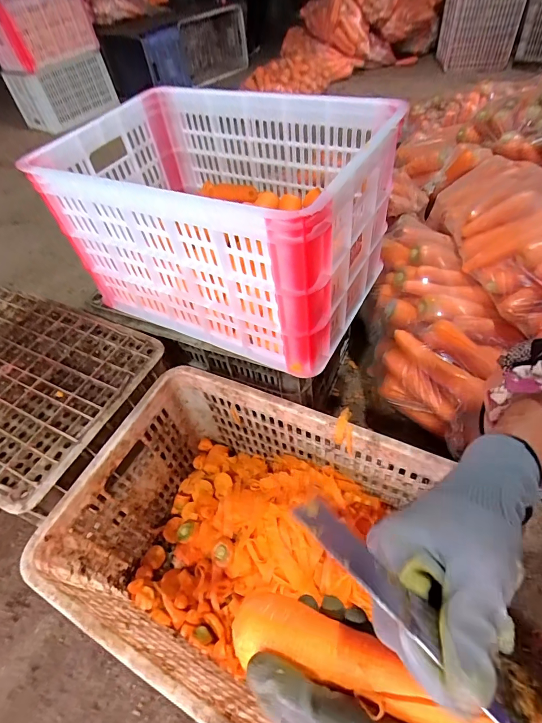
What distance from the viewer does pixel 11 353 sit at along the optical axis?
0.70 meters

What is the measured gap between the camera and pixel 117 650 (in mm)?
404

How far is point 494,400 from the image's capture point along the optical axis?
0.35 meters

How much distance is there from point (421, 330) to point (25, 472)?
698 mm

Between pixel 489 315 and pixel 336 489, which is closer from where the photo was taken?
pixel 336 489

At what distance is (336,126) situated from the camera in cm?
62.2

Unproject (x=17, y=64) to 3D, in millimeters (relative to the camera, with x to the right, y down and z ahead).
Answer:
(-1170, -1371, 1757)

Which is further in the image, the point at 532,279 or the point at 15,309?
the point at 15,309

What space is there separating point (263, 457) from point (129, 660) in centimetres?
39.4

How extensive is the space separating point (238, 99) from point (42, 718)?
3.416ft

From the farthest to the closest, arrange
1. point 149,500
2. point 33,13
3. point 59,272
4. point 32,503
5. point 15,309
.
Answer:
1. point 33,13
2. point 59,272
3. point 15,309
4. point 149,500
5. point 32,503

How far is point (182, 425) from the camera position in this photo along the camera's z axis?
0.70 meters

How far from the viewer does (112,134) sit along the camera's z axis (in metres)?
0.68

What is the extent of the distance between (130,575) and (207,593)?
6.09 inches

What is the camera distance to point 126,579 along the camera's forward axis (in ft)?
2.22

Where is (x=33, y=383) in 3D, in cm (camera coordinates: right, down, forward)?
(-40.9, 3.8, 65.7)

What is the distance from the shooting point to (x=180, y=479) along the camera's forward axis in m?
0.76

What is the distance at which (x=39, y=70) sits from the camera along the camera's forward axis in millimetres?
1758

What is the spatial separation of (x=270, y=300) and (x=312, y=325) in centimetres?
6.7

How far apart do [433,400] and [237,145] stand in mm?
606

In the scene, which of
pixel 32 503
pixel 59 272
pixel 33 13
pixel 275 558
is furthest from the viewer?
pixel 33 13

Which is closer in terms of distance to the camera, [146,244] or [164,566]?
[146,244]

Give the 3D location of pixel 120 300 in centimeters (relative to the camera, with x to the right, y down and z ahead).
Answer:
(-29.1, -11.8, 73.8)
